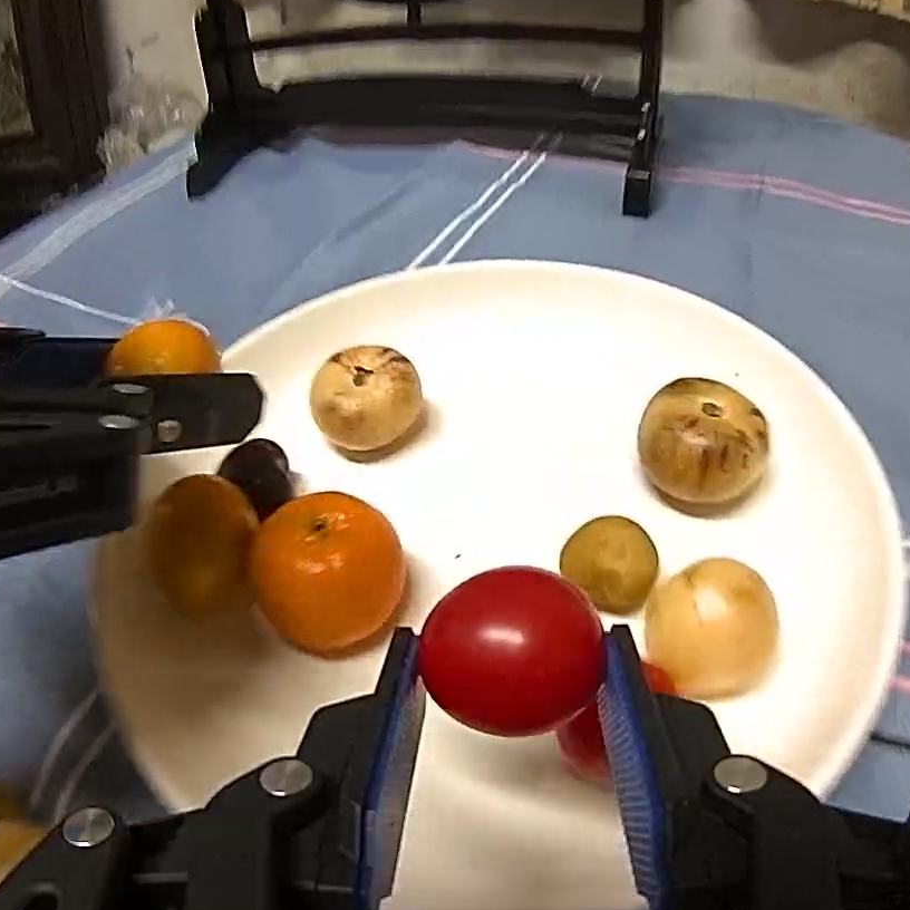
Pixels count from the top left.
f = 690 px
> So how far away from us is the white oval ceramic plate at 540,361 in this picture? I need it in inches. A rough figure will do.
11 in
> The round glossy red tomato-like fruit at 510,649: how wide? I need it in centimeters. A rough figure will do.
3 cm
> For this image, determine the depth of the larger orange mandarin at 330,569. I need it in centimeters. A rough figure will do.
18 cm
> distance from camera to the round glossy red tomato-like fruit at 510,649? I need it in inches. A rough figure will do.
4 in
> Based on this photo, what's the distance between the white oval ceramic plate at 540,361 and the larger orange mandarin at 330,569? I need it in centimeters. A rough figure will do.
14 cm
